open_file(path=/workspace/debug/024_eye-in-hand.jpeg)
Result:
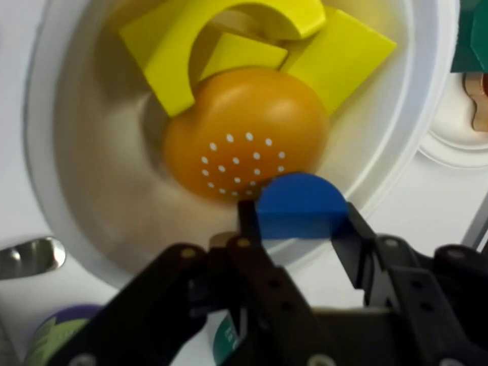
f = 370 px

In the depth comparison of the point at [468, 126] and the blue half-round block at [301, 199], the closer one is the blue half-round block at [301, 199].
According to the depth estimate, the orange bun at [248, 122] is 14.4 centimeters from the camera.
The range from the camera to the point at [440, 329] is 8.1 centimeters.
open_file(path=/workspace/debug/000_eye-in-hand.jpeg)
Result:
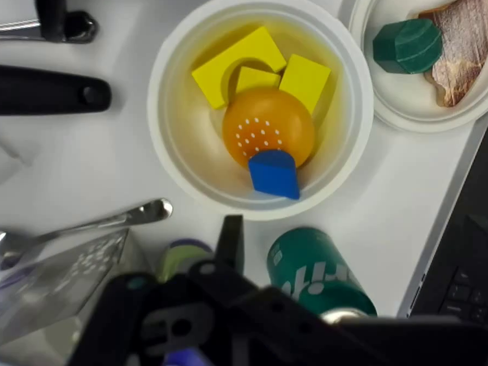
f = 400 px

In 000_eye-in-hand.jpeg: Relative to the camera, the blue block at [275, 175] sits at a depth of 28.1 centimeters.
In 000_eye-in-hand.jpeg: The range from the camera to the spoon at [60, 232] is 34.4 centimeters.
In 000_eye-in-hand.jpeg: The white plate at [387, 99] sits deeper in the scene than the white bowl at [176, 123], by 4.9 centimeters.
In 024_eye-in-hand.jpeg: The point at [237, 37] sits 13.5 centimeters from the camera.
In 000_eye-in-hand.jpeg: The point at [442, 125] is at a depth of 33.4 centimeters.
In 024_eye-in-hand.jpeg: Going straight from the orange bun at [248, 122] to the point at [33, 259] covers 12.4 centimeters.
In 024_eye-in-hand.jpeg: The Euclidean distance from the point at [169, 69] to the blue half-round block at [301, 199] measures 7.2 centimeters.
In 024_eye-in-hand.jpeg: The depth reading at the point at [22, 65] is 15.3 centimeters.
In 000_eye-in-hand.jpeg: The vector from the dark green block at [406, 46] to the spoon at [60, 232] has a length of 31.1 centimeters.
